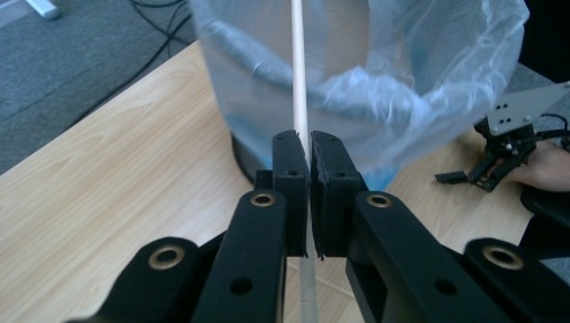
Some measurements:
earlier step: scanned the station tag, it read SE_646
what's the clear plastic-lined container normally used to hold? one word trash
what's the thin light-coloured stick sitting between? the black gripper's two fingers
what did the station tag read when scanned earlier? SE_646
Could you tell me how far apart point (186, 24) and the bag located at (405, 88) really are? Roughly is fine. That's roughly 1454 mm.
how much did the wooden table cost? can't tell from the photo
